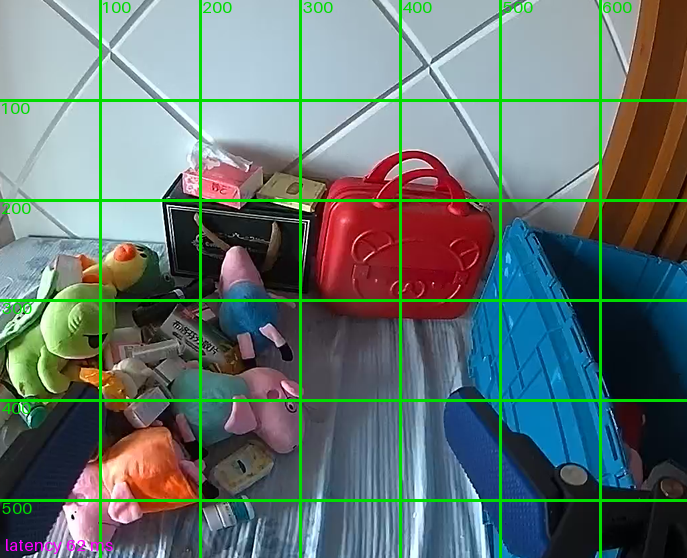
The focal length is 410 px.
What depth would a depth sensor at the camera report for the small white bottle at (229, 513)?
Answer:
43 centimetres
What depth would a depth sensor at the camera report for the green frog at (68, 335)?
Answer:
44 centimetres
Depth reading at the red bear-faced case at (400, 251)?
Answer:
67 centimetres
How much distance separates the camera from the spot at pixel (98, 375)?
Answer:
45 centimetres
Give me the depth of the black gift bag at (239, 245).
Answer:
73 centimetres
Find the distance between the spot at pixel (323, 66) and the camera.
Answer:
67 centimetres
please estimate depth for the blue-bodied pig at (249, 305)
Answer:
62 centimetres
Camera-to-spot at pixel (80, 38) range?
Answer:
56 centimetres
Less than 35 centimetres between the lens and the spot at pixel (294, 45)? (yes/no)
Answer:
no
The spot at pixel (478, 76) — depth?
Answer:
70 centimetres
